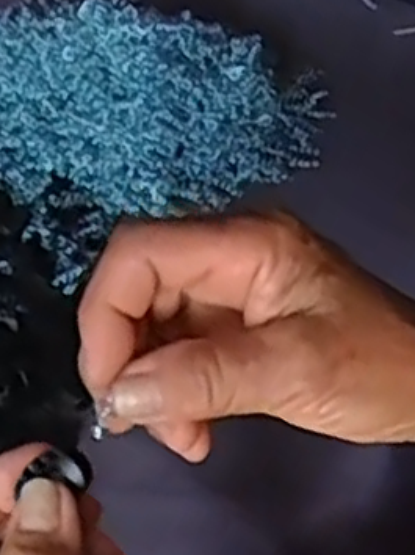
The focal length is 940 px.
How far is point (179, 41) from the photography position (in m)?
0.562

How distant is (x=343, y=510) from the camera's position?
1.468 ft

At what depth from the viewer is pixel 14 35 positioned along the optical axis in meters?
0.565

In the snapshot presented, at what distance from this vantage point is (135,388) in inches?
10.75

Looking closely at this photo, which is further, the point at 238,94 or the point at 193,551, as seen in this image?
the point at 238,94

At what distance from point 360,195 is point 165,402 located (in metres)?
0.313

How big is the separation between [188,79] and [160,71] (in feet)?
0.058

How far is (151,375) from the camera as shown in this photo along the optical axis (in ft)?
0.892

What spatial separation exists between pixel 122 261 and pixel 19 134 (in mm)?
311

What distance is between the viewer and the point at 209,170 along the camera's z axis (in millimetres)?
562

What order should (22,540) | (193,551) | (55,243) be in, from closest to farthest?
1. (22,540)
2. (193,551)
3. (55,243)

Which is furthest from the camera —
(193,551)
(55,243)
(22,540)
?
(55,243)

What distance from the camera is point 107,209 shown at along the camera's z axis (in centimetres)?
54.5

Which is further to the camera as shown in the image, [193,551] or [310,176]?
[310,176]

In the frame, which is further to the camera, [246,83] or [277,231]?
[246,83]

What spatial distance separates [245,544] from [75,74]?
0.288 meters

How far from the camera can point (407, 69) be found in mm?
619

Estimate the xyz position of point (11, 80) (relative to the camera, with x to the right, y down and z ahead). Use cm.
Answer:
(-11.7, -11.8, 56.5)

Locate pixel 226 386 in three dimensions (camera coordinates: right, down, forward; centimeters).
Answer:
(0.5, 3.0, 26.7)

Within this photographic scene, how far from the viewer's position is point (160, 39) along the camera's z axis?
0.557 metres

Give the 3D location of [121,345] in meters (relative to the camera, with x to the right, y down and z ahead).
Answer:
(-0.025, 0.019, 0.274)

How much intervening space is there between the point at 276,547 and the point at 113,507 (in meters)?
0.077

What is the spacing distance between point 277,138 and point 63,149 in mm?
131
